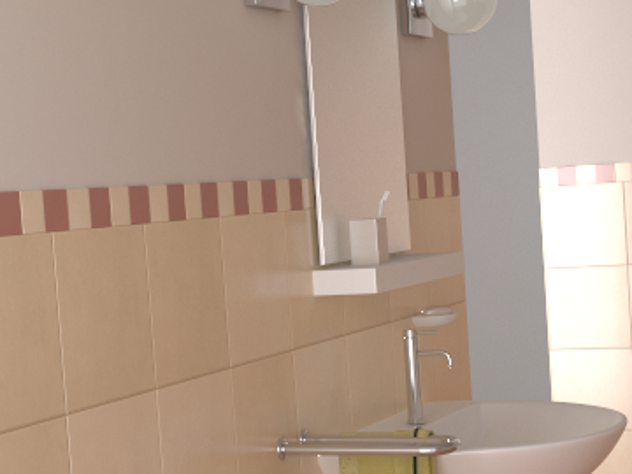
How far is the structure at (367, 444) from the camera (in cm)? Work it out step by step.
Edges: (277, 445), (459, 443)
True span ≈ 33.8 cm
Apparent span = √((459 − 277)² + (445 − 443)²) = 182 px
Focal length ≈ 1560 px
Depth = focal length × true span ÷ apparent span = 1560 × 33.8 ÷ 182 = 289.7 cm
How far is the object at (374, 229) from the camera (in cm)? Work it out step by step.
Edges: (386, 190), (385, 261)
True span ≈ 14.5 cm
Apparent span = √((386 − 385)² + (261 − 190)²) = 71 px
Depth = focal length × true span ÷ apparent span = 1560 × 14.5 ÷ 71 = 318.6 cm
